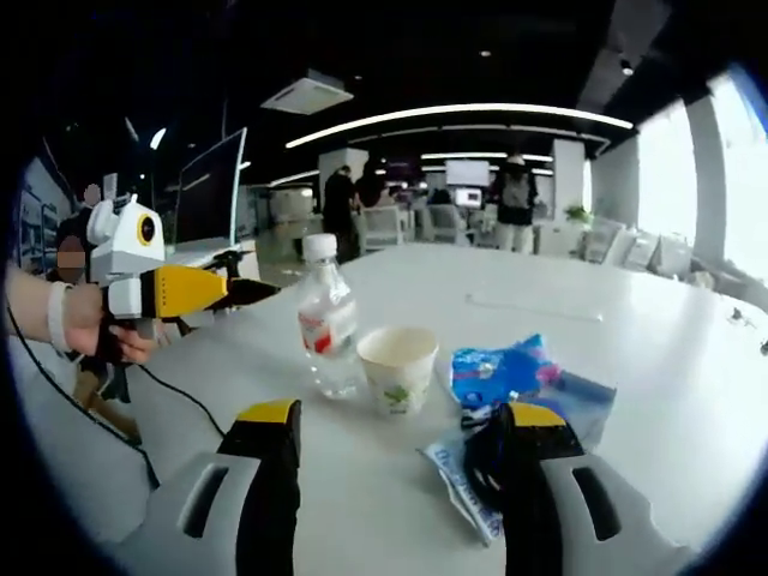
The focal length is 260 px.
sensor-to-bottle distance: 8.9 inches.
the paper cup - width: 2.3 inches.
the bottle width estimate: 2.2 inches.
